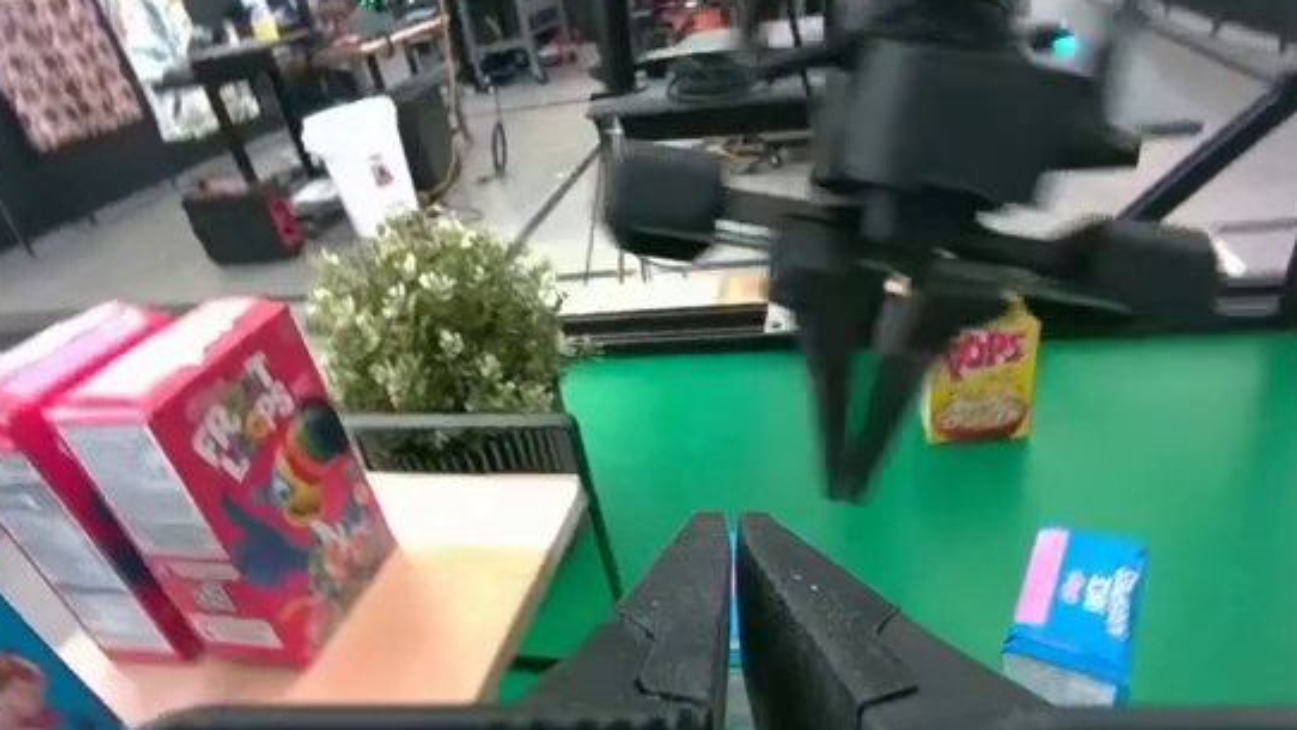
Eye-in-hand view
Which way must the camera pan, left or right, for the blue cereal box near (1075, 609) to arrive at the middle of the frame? right
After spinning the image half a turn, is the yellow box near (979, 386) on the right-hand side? no
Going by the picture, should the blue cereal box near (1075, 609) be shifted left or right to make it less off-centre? left
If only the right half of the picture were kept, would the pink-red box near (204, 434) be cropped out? yes
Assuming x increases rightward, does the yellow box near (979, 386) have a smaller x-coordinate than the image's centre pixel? no
